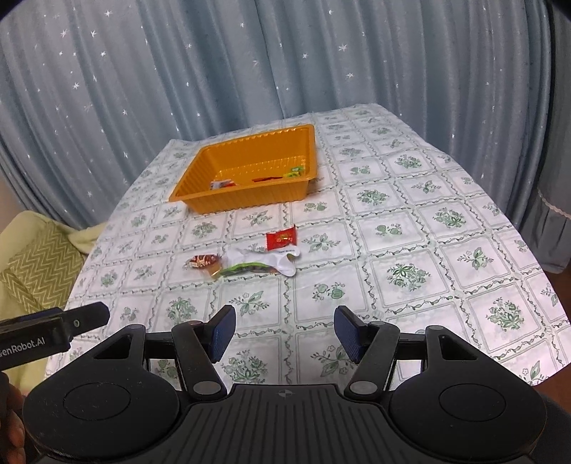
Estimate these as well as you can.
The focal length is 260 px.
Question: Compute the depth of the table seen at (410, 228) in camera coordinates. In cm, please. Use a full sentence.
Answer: The depth of the table seen at (410, 228) is 36 centimeters.

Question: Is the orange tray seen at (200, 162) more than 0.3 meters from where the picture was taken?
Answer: Yes

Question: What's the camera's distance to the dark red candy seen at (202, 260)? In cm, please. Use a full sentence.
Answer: In this image, the depth of the dark red candy seen at (202, 260) is roughly 39 centimeters.

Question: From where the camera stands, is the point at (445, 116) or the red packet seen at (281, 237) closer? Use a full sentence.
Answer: Weighing the point at (445, 116) against the red packet seen at (281, 237) for camera distance, the nearer is the red packet seen at (281, 237).

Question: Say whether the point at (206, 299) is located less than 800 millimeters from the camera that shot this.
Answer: Yes

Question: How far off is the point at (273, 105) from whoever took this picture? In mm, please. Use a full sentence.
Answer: From the lens, the point at (273, 105) is about 817 millimeters away.

